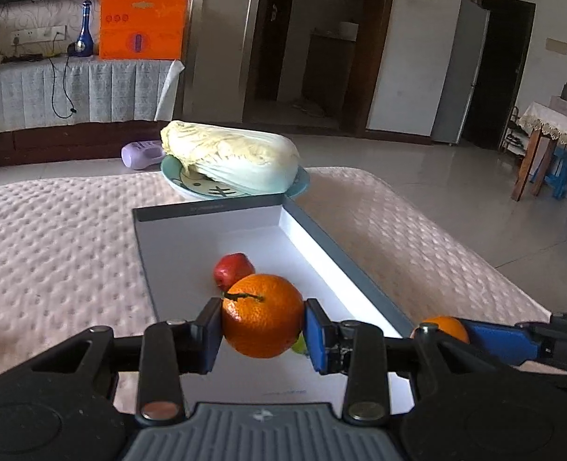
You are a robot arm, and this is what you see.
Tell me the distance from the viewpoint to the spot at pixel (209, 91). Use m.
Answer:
About 2.01 m
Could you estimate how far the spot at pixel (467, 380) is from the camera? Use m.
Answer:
About 0.07 m
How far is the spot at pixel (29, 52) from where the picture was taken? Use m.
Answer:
About 1.40 m
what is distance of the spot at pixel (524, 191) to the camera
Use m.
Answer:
About 2.56 m
